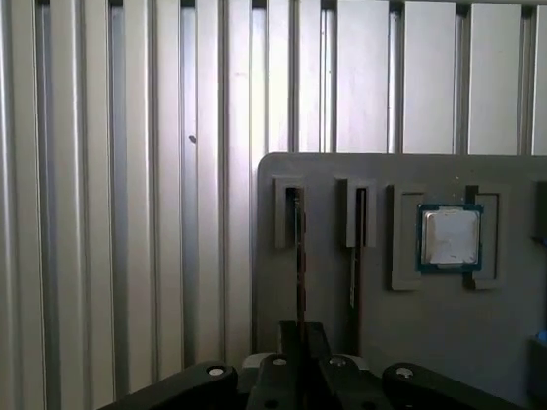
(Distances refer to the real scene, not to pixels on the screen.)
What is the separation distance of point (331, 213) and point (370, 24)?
4.36 inches

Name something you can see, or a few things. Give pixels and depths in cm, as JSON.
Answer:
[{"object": "square silver processor", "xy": [451, 239], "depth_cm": 20.8}, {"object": "grey holder", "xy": [380, 317], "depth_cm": 21.9}]

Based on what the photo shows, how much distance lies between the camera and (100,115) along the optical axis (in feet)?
0.714

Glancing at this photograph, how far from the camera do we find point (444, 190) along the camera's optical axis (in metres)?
0.216

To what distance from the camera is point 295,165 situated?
21.5 cm

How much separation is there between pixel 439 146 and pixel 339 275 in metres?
0.094

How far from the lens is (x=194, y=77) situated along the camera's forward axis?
220 millimetres

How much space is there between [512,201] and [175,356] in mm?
213

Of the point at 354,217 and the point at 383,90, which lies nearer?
the point at 354,217

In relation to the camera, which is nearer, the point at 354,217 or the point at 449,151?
the point at 354,217

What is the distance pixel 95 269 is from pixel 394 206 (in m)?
0.170

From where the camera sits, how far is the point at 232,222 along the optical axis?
222 millimetres

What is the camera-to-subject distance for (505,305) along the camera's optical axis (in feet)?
0.730

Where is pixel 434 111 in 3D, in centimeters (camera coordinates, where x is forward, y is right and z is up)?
(22.5, 9.3, 5.4)

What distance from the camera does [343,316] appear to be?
8.63 inches

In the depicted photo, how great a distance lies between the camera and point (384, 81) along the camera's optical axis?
0.223 m

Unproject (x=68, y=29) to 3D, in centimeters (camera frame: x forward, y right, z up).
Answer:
(21.6, -11.4, 9.7)
